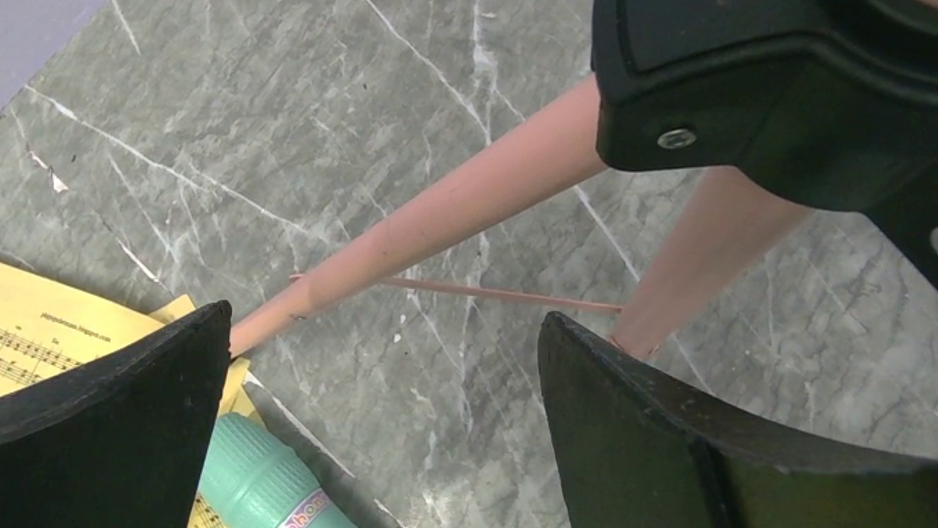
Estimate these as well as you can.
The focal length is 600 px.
Sliding the yellow sheet music seen at 15,328 straight sideways out of the frame, which way is the longer trip, left or right? -> right
Which way would a fan aimed from the yellow sheet music seen at 15,328 at the mint-green tube seen at 260,488 push the air, right or left as seen by the camera? -> right
If this photo were printed as a transparency, would the mint-green tube seen at 260,488 appear on the right or left when viewed face-up? -> left
